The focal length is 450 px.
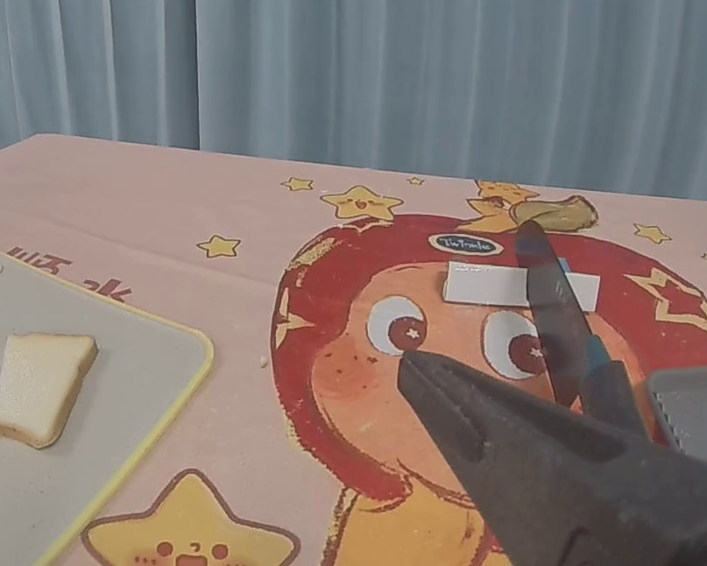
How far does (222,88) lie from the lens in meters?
0.989

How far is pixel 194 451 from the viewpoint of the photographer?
23.0 cm

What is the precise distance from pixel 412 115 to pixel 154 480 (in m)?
0.963

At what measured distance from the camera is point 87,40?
97.2 cm

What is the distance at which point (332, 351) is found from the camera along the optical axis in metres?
0.308

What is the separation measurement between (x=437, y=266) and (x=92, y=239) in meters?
0.305

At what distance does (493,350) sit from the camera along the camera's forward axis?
0.324 meters

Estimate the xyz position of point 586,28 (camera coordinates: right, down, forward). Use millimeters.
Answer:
(533, -484, 876)

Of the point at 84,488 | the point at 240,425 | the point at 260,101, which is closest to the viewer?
the point at 84,488

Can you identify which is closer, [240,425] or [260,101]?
[240,425]

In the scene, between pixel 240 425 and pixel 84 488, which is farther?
pixel 240 425

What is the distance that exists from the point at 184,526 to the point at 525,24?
1.030 metres

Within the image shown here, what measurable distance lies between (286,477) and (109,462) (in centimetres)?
8.6

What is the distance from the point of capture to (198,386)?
26.3cm

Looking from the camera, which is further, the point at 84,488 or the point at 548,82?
the point at 548,82

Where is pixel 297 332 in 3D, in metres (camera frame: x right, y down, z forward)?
(-0.036, 0.034, 0.318)

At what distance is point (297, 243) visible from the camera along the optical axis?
0.414 metres

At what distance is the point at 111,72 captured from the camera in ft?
3.227

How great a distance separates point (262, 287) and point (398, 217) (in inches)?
7.08

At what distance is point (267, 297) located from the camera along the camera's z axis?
345mm

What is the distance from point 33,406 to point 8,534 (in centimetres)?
7.4

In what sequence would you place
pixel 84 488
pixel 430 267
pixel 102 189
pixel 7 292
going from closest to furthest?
1. pixel 84 488
2. pixel 7 292
3. pixel 430 267
4. pixel 102 189

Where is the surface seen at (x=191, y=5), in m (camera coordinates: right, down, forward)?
(-0.358, -0.653, 0.899)
